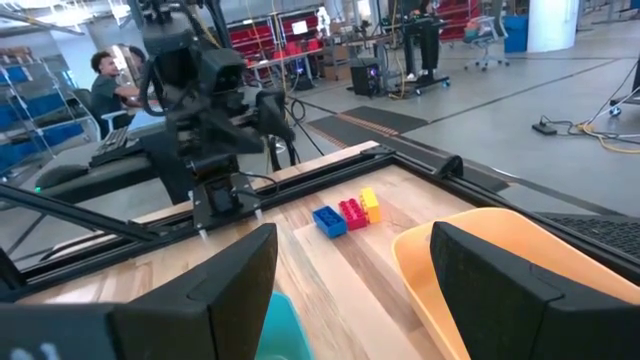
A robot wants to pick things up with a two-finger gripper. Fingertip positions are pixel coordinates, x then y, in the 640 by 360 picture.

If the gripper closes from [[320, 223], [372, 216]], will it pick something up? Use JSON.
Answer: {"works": false, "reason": "too_narrow"}

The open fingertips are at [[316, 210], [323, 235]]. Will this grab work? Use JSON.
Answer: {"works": false, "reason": "finger_hits_object"}

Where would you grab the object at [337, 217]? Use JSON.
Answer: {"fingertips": [[336, 208], [361, 230]]}

